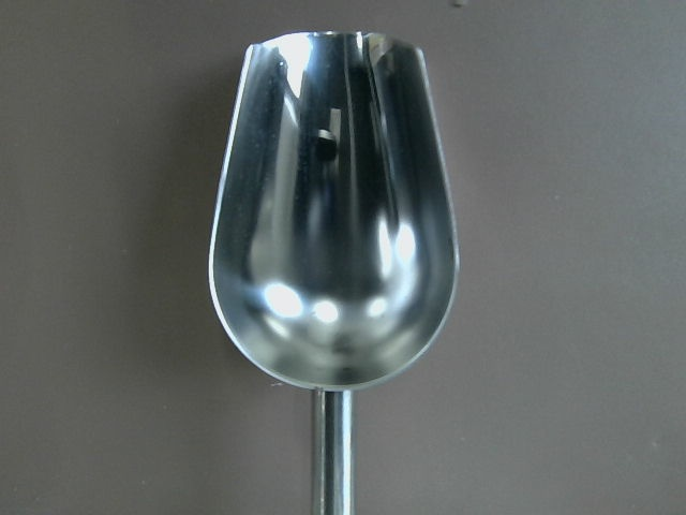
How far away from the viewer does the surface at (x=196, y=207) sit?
around 23.3 centimetres

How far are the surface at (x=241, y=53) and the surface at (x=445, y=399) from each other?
around 19.0 centimetres

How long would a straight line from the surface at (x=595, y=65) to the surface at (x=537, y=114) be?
around 3.1 centimetres

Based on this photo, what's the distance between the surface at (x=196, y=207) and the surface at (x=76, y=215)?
around 5.8 centimetres

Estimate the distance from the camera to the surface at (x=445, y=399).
around 24.8 centimetres

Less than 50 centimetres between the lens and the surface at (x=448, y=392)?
yes

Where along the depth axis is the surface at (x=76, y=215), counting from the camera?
around 23.5 centimetres

